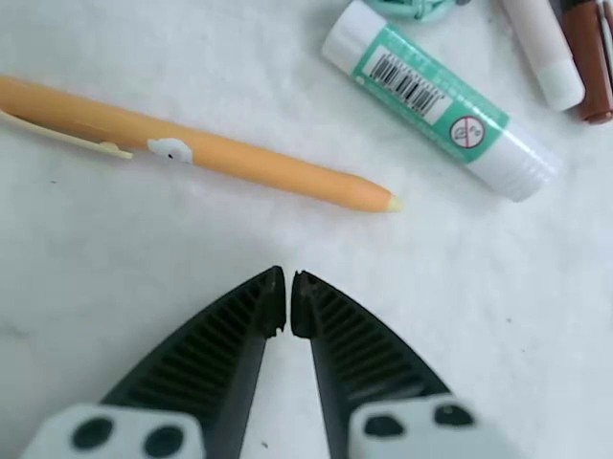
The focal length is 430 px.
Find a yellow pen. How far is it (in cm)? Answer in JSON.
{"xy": [192, 147], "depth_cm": 13.2}
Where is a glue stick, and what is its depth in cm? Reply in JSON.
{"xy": [441, 100], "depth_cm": 14.4}
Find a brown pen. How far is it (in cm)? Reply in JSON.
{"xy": [586, 67], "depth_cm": 15.5}
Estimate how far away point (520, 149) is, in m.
0.15
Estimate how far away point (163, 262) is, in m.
0.14
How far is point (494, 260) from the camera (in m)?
0.16
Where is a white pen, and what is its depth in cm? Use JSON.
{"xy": [541, 49], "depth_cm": 15.5}
